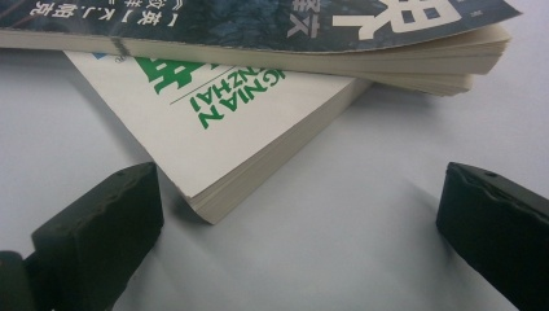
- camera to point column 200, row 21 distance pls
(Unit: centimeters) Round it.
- It's roughly 10cm from the lens.
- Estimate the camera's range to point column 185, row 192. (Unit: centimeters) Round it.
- Maybe 8cm.
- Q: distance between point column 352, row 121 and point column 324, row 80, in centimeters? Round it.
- About 2cm.
